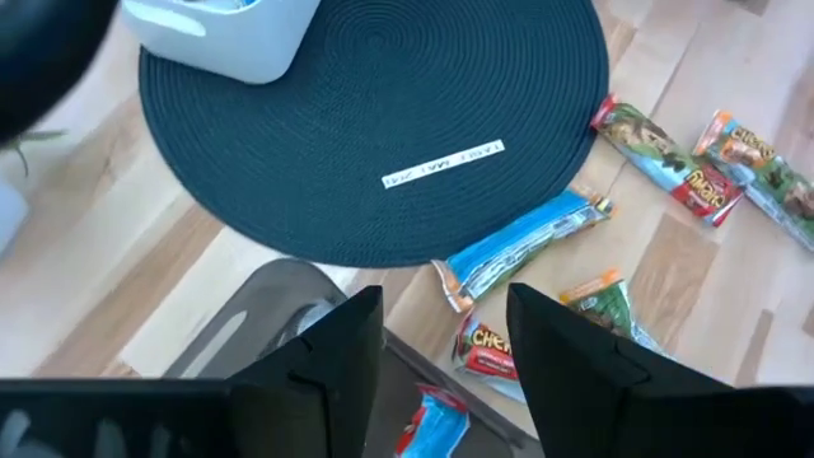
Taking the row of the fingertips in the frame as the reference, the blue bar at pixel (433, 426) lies below it.
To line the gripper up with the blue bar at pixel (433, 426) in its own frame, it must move 5 inches down.
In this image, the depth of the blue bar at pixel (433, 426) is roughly 9 inches.
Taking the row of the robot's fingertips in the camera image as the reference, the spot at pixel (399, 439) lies below it.
